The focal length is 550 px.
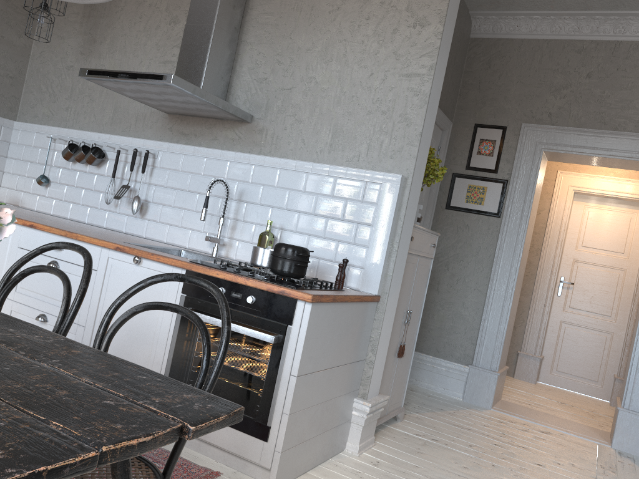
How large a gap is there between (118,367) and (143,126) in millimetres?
3037

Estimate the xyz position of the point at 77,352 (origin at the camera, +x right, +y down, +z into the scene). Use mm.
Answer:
(-596, 253, 1240)

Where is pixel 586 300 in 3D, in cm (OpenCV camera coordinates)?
(271, 68, 616)

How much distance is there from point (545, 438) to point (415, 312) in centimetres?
145

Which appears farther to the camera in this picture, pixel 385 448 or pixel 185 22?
pixel 185 22

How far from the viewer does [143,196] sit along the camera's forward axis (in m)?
3.75

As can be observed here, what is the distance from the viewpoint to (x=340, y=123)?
3207 mm

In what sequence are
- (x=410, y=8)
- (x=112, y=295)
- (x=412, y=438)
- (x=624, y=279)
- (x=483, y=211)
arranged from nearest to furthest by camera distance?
1. (x=112, y=295)
2. (x=410, y=8)
3. (x=412, y=438)
4. (x=483, y=211)
5. (x=624, y=279)

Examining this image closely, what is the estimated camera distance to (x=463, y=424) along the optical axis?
3.94 metres

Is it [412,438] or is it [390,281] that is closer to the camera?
[390,281]

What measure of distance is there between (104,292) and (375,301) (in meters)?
1.42

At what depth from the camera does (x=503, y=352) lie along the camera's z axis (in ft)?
15.3

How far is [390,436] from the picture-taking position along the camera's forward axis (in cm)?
335

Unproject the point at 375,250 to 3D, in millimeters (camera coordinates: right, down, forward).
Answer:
(173, 59, 2994)

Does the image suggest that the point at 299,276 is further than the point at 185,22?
No

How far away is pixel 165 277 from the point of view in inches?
60.8

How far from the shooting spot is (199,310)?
2.57m

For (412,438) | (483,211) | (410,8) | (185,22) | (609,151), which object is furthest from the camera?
(483,211)

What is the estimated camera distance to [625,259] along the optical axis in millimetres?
6036

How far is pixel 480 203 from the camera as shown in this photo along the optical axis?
4785mm

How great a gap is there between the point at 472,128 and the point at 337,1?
2.03 metres

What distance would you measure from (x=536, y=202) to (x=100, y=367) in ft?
14.2

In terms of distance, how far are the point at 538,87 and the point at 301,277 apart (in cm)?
318
